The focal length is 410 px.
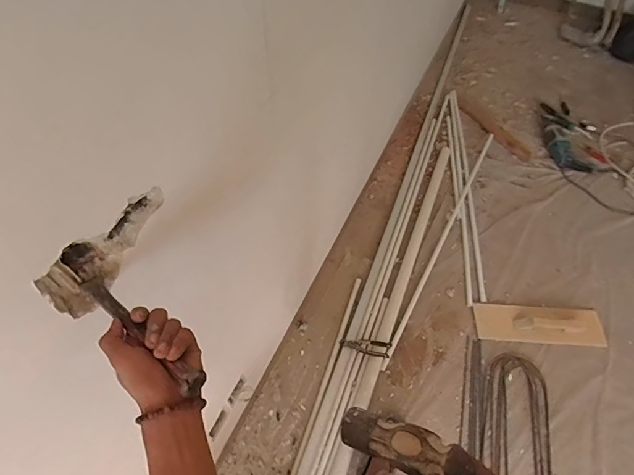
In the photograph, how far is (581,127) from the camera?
223.2cm

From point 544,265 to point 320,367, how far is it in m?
1.023

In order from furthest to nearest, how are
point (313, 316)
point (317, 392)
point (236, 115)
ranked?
1. point (313, 316)
2. point (317, 392)
3. point (236, 115)

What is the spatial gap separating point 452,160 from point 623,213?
829 mm

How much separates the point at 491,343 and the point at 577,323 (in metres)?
0.348

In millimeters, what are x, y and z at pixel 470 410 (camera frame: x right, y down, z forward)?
(539, 607, 1441)

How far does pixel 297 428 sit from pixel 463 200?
123.5 centimetres

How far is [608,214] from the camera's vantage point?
77.64 inches

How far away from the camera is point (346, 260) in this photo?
5.856 feet

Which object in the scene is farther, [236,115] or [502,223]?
[502,223]

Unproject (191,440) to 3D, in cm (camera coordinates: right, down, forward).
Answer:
(-12.0, 19.4, 39.4)

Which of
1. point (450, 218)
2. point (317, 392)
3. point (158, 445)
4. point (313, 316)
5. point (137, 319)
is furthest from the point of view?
point (450, 218)

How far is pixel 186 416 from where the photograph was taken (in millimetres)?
402

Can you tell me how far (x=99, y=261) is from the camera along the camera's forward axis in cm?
50.1

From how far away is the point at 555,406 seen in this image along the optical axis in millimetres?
1461

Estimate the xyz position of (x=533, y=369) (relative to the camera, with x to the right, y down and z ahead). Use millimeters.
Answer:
(804, 492, 1528)

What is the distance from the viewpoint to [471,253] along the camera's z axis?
179.5 cm

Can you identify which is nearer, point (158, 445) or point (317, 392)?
point (158, 445)

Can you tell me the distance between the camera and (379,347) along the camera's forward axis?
1.523 meters

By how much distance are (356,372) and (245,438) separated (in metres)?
0.442

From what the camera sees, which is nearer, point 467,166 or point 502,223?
point 502,223

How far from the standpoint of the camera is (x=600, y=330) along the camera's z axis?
1590 mm

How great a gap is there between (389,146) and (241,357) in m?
1.338
